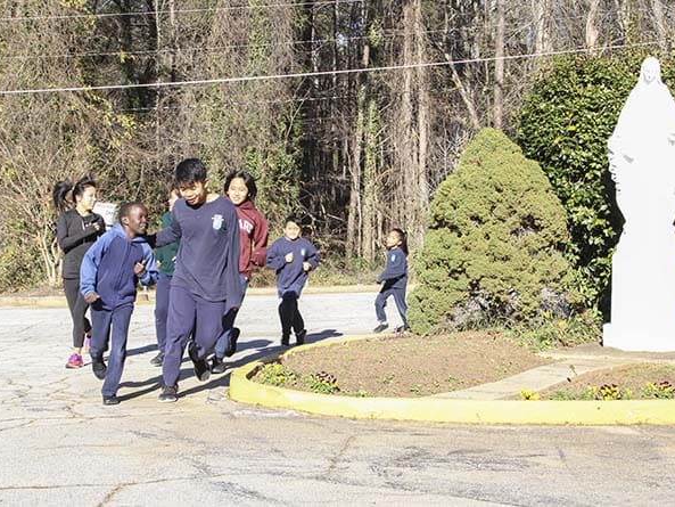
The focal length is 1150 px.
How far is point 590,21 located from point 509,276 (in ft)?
68.1

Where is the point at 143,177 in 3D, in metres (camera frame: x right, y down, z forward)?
(-5.34, -2.10, 31.78)

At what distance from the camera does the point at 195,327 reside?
9629 mm

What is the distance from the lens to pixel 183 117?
3107 centimetres

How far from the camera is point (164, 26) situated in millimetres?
34204

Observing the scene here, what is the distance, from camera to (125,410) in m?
9.23

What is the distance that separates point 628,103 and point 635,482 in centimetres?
590

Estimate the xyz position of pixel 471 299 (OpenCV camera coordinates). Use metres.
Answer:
(1.45, 0.49, 12.44)

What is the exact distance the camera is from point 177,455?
726cm

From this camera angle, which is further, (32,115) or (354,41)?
(354,41)

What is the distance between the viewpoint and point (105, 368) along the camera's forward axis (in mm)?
10853

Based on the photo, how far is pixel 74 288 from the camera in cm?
1220

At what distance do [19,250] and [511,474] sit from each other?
23.0 meters

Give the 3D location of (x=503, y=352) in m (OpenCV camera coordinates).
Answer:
(1.61, 0.96, 11.14)

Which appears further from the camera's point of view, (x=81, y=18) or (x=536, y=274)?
(x=81, y=18)

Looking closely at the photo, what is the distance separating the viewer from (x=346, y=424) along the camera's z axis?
8.48 m

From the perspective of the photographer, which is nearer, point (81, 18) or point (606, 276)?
point (606, 276)

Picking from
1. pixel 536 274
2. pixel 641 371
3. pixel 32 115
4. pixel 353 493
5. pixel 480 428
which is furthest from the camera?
pixel 32 115

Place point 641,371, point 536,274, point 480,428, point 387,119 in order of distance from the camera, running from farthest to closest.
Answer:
point 387,119 → point 536,274 → point 641,371 → point 480,428

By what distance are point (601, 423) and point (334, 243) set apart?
28.4m

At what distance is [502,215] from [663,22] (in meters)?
23.8

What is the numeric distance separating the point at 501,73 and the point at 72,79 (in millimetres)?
12177

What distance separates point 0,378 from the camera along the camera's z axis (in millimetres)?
11490
